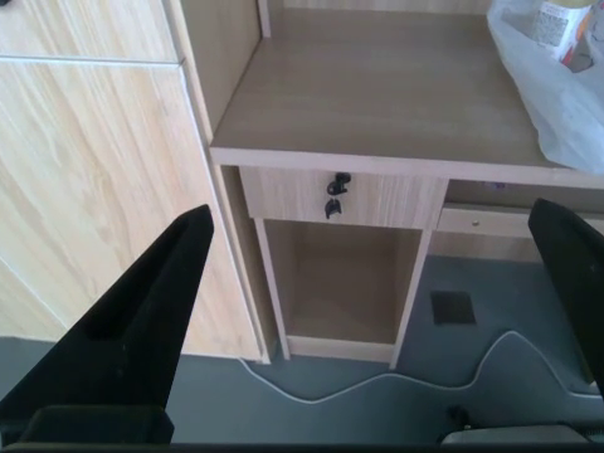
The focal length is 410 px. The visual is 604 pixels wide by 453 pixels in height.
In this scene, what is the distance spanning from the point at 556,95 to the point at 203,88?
399 mm

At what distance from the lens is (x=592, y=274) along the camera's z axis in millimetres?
92

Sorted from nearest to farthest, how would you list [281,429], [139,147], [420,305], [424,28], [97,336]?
1. [97,336]
2. [139,147]
3. [424,28]
4. [281,429]
5. [420,305]

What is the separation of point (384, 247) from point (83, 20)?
0.784 meters

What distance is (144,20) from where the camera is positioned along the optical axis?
0.401 meters

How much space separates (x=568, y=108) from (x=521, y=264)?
2.486 feet

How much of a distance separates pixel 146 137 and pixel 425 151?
0.331 meters

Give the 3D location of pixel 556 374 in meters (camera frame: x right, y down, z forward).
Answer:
(0.593, 0.345, 0.916)

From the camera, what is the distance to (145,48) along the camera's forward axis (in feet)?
1.379

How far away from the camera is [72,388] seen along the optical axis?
2.91 inches

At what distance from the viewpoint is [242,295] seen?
2.378ft

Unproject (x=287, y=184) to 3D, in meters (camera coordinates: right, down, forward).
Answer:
(-0.019, -0.054, 0.541)

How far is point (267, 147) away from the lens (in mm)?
497

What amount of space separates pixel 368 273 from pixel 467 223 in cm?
45.2

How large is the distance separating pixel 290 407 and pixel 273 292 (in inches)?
12.50

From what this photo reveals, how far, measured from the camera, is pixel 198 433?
2.920 ft

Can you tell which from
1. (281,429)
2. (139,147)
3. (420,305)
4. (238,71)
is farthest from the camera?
(420,305)

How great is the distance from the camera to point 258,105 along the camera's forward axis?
0.558 m

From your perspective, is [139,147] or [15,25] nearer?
[15,25]

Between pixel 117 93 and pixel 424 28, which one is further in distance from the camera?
pixel 424 28

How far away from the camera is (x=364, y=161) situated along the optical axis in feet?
1.595

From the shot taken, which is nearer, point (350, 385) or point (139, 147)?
point (139, 147)

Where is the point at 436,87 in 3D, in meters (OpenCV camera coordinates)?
(0.191, -0.197, 0.579)
